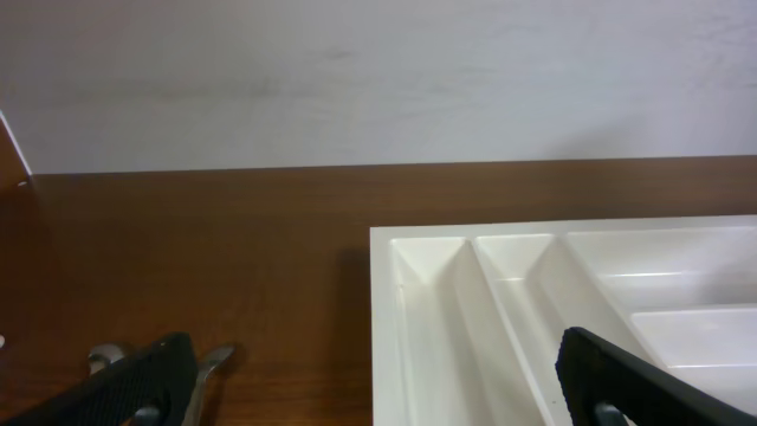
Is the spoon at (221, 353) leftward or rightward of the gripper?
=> Pretty sure it's left.
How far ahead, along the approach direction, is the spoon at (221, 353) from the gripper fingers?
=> Around 14.7 cm forward.
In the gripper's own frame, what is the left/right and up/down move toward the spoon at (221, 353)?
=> It's 12.2 cm left and 15.4 cm down in the gripper's frame.
